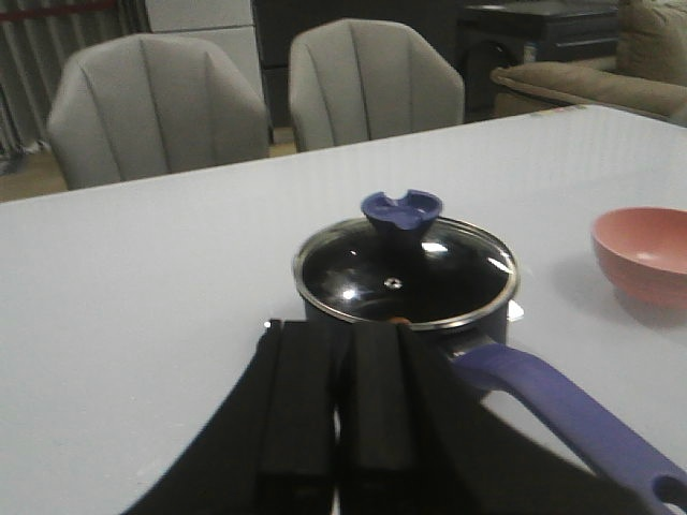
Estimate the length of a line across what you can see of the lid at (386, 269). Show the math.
Physical size ~ 17.0 cm
Edge pixels: (294, 260), (516, 282)
Size in pixels = sqrt((516 - 294)**2 + (282 - 260)**2) = 223 px
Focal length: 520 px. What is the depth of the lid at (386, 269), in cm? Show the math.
Depth = focal length * physical size / size in pixels = 520 * 17.0 / 223 = 39.6 cm
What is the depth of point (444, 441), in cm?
7.1
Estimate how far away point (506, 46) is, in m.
2.145
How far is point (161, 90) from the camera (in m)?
1.300
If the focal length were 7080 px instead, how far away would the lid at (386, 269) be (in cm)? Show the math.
Depth = focal length * physical size / size in pixels = 7080 * 17.0 / 223 = 539.7 cm
